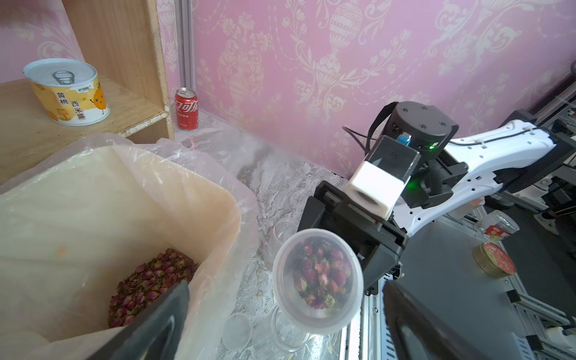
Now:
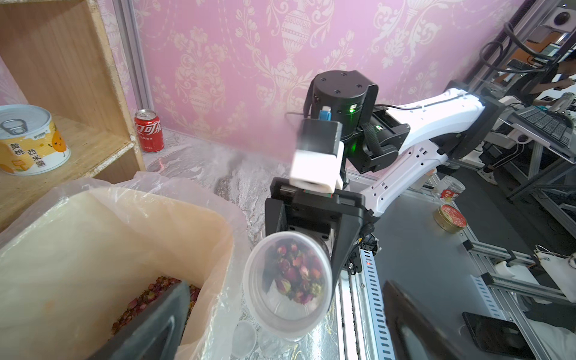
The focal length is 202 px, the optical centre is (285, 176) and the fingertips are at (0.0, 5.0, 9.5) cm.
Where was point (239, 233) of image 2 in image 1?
[248, 219]
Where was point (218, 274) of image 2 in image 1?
[216, 256]
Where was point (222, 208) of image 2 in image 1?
[235, 189]
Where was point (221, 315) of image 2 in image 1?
[211, 301]
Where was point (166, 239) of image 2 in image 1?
[176, 211]
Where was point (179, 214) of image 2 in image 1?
[192, 187]
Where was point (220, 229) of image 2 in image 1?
[229, 211]
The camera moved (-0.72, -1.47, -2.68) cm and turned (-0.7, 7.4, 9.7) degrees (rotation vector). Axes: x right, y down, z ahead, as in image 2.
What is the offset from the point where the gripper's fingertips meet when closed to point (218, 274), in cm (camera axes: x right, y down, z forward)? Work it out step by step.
Same point in image 1: (216, 256)
Lens distortion: small
Corrected for the turn = (216, 256) rotated by (0.7, -7.4, -9.7) degrees = (201, 270)
Disparity in x = 201 - 218 = -17 px
Pixels from centre = 201 - 285 = -84 px
Depth = (focal length * move right - pixels from centre * move ahead) / disparity = (202 * (-0.72) - (-84) * (-2.68)) / (-17) = (-145.44 - 225.12) / (-17) = -370.56 / (-17) = 21.8 cm
Right of the camera ≈ -7.3 cm
Down from the camera ≈ 9.8 cm
From the fingertips = (right, down, depth) - fingertips = (-7.3, 9.8, 21.8) - (0.0, 5.0, 9.5) = (-7.3, 4.8, 12.3) cm
Is that point where the fingertips would close? no
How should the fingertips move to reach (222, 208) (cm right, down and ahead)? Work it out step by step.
Same point in image 1: (235, 189)
Lens distortion: small
Corrected for the turn = (235, 189) rotated by (0.7, -7.4, -9.7) degrees = (209, 198)
Disparity in x = 209 - 222 = -13 px
Pixels from centre = 209 - 285 = -76 px
Depth = (focal length * move right - pixels from centre * move ahead) / disparity = (202 * (-0.72) - (-76) * (-2.68)) / (-13) = (-145.44 - 203.68) / (-13) = -349.12 / (-13) = 26.9 cm
Right of the camera ≈ -8.4 cm
Down from the camera ≈ 3.9 cm
From the fingertips = (right, down, depth) - fingertips = (-8.4, 3.9, 26.9) - (0.0, 5.0, 9.5) = (-8.4, -1.1, 17.4) cm
Is that point where the fingertips would close? no
